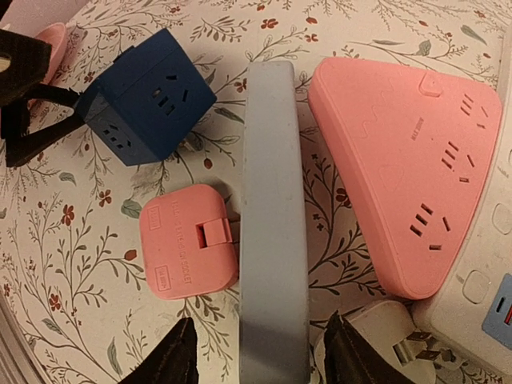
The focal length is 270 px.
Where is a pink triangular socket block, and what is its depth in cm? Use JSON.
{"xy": [414, 170], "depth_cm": 11.9}
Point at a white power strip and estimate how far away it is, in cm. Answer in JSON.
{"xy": [468, 315], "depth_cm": 9.7}
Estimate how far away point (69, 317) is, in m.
0.166
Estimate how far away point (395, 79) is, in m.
0.130
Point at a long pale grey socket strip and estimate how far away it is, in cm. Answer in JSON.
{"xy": [274, 308], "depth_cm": 9.6}
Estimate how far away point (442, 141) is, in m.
0.122
